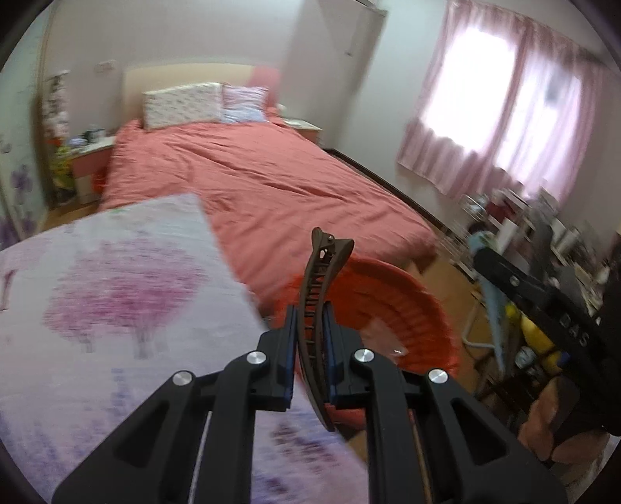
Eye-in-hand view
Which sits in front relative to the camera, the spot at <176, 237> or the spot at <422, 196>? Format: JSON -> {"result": "spot at <176, 237>"}
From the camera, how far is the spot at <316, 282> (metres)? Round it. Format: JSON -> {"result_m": 0.1}
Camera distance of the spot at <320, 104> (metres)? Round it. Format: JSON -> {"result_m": 2.4}
